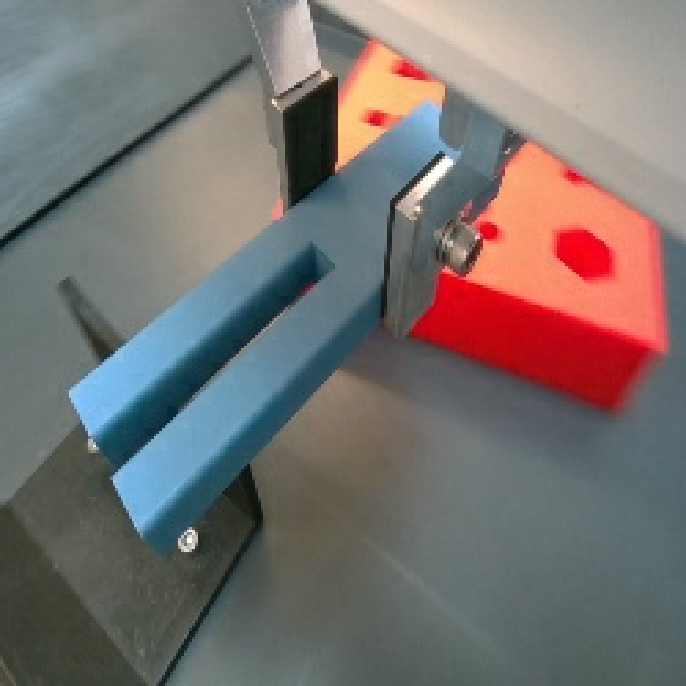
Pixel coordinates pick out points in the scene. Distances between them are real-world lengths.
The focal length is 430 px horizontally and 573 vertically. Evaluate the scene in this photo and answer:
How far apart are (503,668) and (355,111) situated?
29.7 cm

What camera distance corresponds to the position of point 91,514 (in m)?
0.226

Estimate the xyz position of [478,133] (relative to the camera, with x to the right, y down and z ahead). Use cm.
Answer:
(3.3, -3.9, 10.5)

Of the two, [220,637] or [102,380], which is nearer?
[102,380]

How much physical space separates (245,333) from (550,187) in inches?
9.66

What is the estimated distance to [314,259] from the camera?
14.7 centimetres

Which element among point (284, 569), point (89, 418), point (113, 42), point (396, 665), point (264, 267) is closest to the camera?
point (89, 418)

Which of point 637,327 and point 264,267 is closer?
point 264,267

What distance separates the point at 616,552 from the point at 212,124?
1.375ft

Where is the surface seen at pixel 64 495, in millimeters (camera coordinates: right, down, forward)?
(-153, 63, 230)

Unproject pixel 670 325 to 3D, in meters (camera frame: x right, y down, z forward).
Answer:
(0.228, -0.009, 0.299)

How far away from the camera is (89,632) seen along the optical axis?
0.641 feet

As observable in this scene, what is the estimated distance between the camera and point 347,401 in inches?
10.62

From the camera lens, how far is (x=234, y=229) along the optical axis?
1.144ft

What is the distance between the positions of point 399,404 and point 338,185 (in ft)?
0.460

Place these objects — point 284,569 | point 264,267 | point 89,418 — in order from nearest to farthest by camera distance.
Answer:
point 89,418, point 264,267, point 284,569

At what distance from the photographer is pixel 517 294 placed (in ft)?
0.802

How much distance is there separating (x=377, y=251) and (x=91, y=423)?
3.61 inches

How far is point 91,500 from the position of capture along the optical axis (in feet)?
0.752

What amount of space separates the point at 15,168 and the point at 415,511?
37.3 centimetres

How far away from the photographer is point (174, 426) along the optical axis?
112 millimetres

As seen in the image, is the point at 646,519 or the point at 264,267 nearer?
the point at 264,267

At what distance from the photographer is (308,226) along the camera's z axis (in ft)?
0.476
